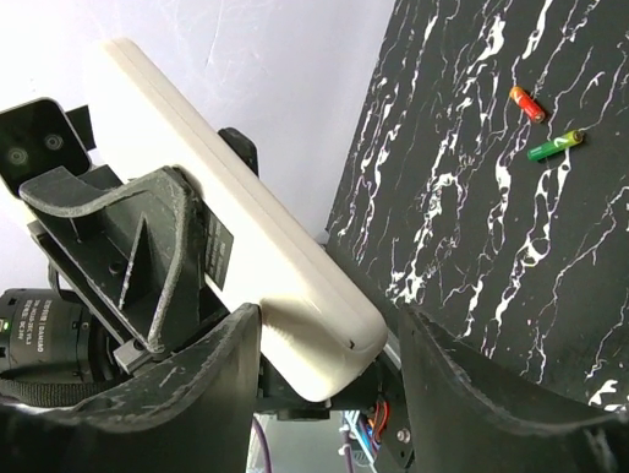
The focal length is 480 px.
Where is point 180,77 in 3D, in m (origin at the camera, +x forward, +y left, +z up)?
(0.634, 0.173, 0.205)

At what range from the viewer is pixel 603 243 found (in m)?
0.317

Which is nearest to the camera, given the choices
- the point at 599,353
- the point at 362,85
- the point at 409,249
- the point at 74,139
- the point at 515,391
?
the point at 515,391

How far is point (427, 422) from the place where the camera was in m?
0.101

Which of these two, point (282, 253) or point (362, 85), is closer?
point (282, 253)

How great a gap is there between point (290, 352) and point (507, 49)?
398mm

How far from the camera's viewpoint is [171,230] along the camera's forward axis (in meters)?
0.154

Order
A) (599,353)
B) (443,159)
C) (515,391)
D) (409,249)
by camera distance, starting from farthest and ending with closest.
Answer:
(409,249) → (443,159) → (599,353) → (515,391)

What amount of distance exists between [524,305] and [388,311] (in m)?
0.198

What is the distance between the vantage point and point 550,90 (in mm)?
382

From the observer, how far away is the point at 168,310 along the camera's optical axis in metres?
0.170

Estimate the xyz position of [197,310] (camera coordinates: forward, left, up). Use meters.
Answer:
(0.184, 0.044, -0.028)

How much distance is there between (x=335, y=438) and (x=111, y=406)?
23.13 inches

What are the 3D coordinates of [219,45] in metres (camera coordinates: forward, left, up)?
(0.633, 0.122, 0.246)

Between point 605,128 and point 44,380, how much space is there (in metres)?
0.393

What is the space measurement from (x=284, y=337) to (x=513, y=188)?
1.049ft

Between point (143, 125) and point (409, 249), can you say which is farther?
point (409, 249)

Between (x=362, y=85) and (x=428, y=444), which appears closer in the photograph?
(x=428, y=444)

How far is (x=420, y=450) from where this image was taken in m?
0.112

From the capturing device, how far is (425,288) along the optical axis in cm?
49.1

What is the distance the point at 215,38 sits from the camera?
628 millimetres

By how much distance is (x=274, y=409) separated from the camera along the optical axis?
1.461ft

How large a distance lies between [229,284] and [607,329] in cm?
26.9
